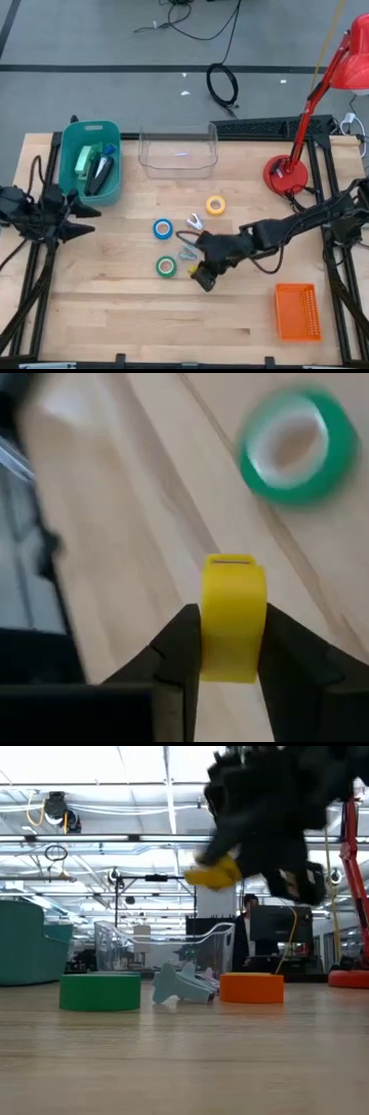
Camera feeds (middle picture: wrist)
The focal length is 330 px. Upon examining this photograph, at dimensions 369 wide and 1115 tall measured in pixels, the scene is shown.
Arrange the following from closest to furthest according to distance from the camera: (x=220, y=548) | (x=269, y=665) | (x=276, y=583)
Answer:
(x=269, y=665), (x=276, y=583), (x=220, y=548)

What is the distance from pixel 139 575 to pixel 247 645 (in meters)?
0.199

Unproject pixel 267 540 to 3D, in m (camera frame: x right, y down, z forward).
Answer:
(0.052, -0.011, 0.207)

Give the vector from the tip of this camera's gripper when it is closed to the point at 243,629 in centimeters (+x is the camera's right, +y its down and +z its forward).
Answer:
(0.2, 0.0, -1.9)

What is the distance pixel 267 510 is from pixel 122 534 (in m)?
0.141

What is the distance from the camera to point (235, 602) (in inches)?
3.45

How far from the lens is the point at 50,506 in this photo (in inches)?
15.39

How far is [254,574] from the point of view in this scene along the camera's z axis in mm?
91

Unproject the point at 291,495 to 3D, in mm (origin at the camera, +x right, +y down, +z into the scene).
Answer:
(57, -33, 175)

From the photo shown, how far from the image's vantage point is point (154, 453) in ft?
0.925

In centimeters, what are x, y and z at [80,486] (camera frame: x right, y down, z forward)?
(-10.9, -7.5, 35.4)

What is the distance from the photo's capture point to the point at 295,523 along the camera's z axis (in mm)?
196

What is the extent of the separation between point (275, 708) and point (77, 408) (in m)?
0.383

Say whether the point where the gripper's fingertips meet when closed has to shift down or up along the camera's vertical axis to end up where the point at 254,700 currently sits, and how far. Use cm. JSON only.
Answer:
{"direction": "down", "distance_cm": 6.9}

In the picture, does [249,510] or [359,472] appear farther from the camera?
[249,510]

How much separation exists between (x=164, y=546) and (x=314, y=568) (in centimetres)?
12.0

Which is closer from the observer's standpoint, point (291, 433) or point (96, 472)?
point (291, 433)

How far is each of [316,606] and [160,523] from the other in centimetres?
13.9

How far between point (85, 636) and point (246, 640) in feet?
0.863

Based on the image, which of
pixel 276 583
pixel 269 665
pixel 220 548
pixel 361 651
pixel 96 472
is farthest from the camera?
pixel 96 472

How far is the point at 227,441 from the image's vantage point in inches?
9.23

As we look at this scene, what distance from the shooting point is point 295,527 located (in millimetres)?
196

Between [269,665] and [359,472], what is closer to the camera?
[269,665]

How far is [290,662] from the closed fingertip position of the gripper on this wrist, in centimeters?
3.9

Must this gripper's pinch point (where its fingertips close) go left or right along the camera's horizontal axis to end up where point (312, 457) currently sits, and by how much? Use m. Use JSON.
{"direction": "right", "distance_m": 0.052}

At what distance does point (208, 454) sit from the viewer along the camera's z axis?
24.4cm

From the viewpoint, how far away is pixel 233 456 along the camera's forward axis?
0.754ft
